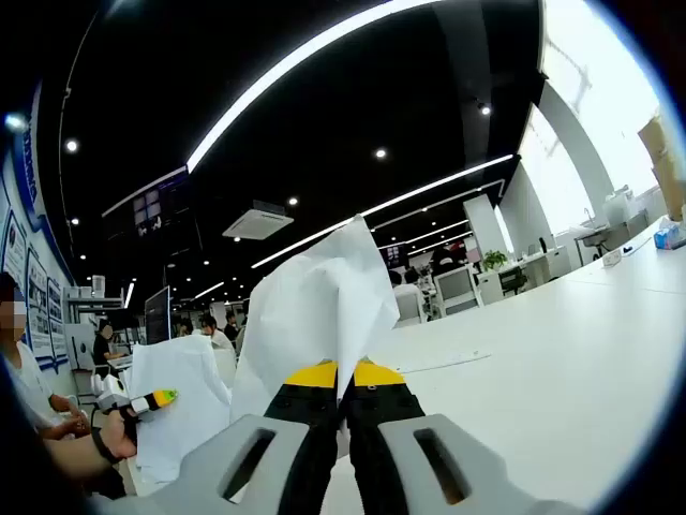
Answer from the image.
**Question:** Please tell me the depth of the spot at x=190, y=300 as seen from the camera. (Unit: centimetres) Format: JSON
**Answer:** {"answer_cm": 501.4}

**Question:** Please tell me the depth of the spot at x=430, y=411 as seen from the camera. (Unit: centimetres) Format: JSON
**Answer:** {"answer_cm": 26.8}

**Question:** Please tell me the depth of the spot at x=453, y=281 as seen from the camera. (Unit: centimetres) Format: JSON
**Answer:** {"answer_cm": 221.9}

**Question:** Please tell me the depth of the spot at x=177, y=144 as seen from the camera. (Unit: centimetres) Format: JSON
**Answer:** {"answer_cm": 174.6}

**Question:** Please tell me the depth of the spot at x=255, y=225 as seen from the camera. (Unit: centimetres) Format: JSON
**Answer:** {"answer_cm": 349.5}

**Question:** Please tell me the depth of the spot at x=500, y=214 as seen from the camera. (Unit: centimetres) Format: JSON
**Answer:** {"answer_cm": 573.0}

